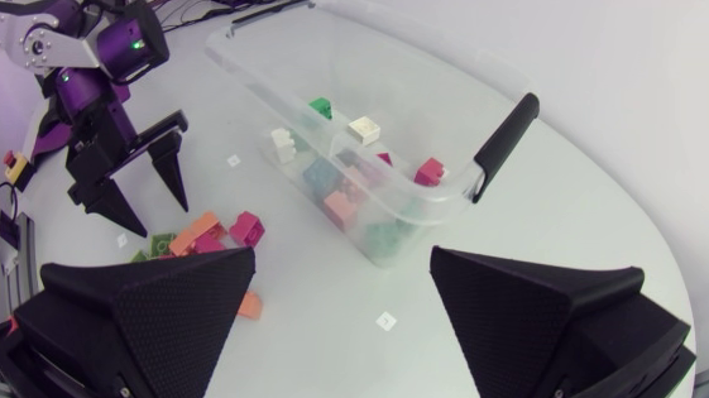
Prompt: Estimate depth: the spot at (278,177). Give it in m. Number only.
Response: 0.356

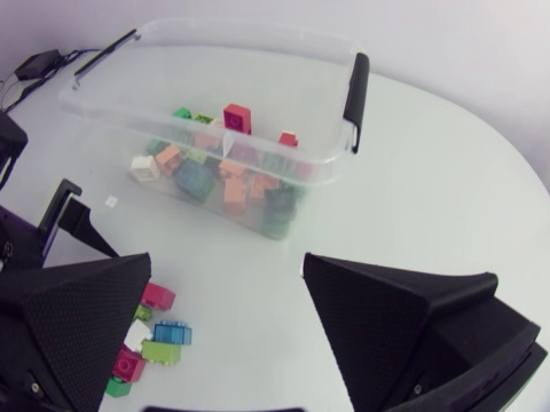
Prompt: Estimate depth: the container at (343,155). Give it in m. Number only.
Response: 0.148

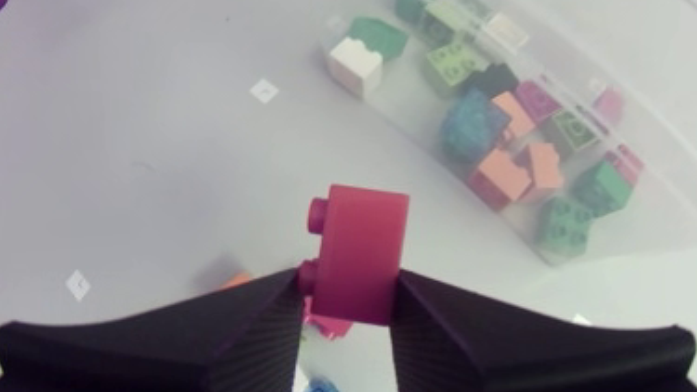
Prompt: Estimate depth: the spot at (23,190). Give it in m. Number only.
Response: 0.271

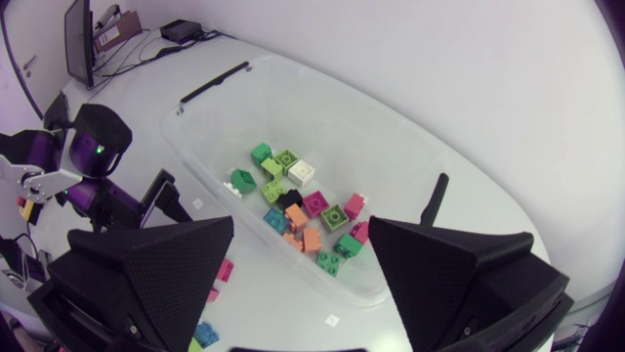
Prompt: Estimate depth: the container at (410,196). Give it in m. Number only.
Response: 0.252

